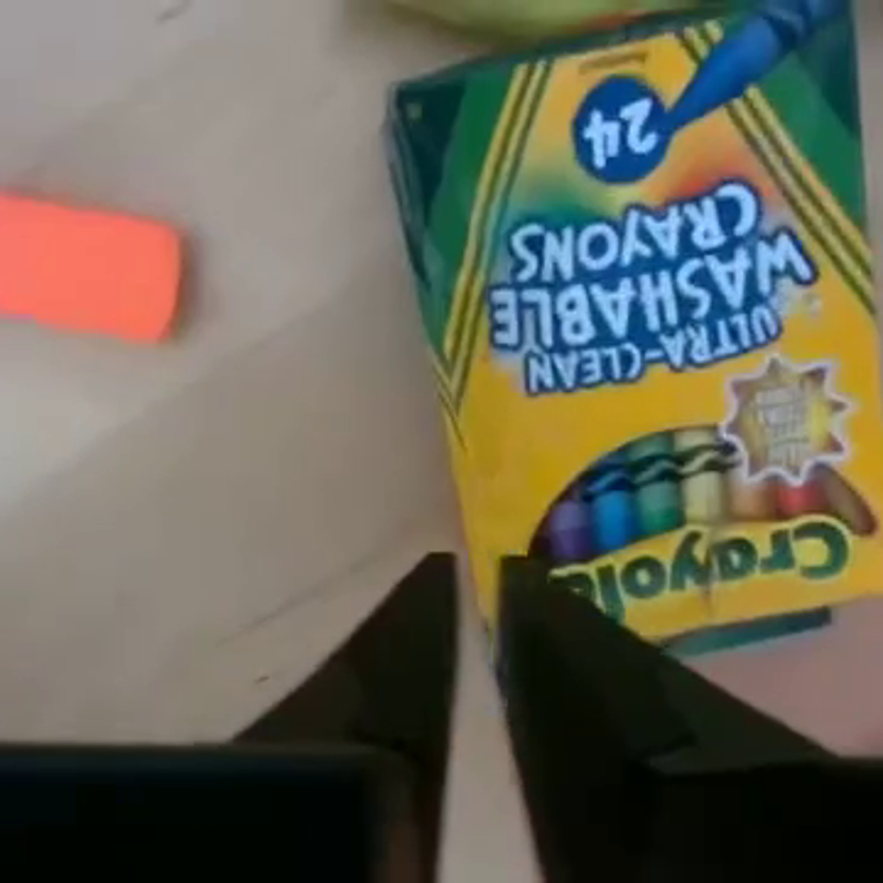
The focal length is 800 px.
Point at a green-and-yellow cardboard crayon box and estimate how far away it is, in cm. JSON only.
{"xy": [626, 168], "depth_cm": 11.4}
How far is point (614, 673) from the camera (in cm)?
7.1
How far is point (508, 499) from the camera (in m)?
0.120
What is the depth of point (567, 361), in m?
0.118
